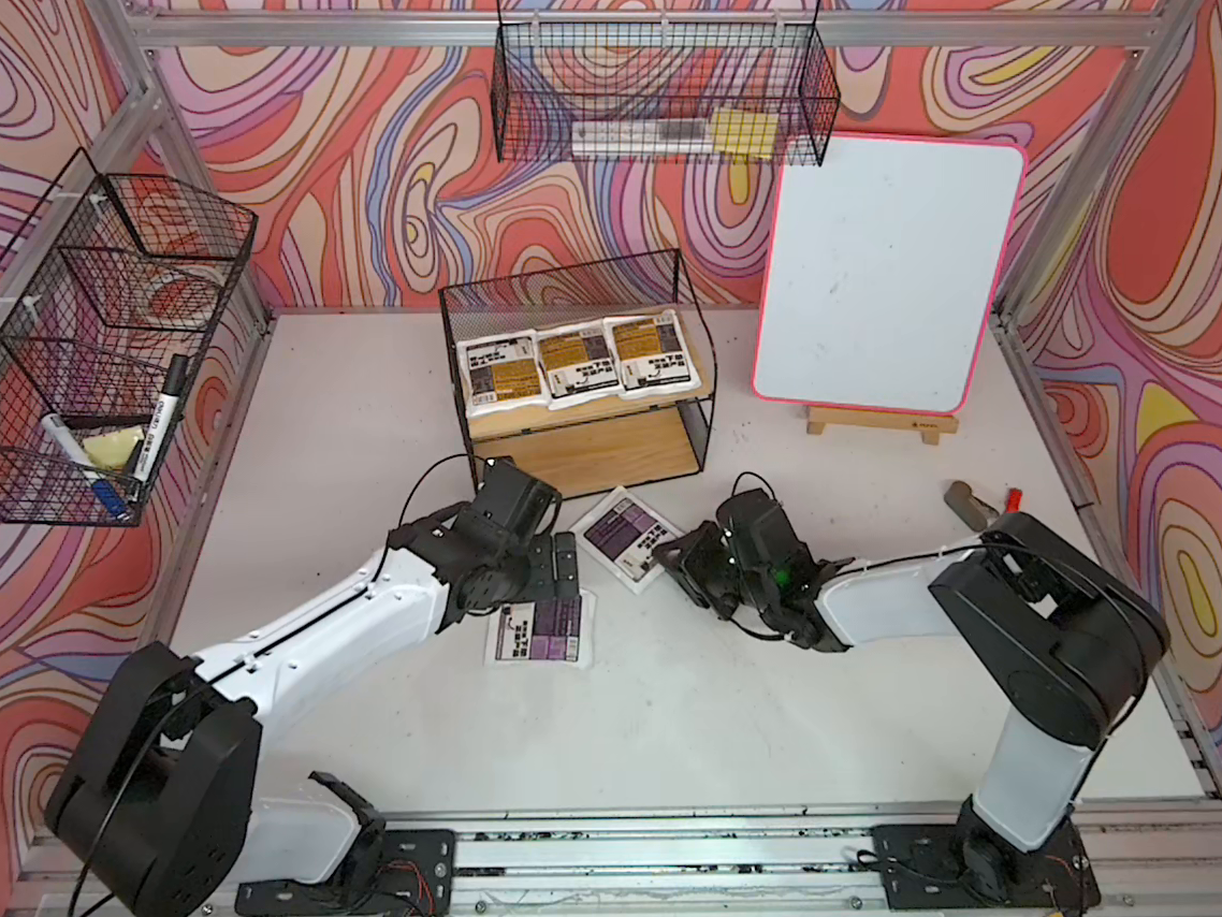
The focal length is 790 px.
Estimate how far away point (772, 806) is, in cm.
80.8
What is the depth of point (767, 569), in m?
0.748
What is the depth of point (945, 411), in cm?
103.3
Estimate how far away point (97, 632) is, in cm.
87.1
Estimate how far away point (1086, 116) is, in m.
1.026
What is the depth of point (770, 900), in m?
0.741
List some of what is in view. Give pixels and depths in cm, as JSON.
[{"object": "pink-framed whiteboard", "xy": [882, 288], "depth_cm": 96.9}, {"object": "small wooden easel", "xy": [929, 426], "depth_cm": 103.0}, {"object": "clear tube in back basket", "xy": [605, 136], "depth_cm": 83.1}, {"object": "aluminium base rail", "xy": [457, 904], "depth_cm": 74.1}]
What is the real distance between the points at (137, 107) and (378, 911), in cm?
90.8
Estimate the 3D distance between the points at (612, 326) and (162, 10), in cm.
63.1
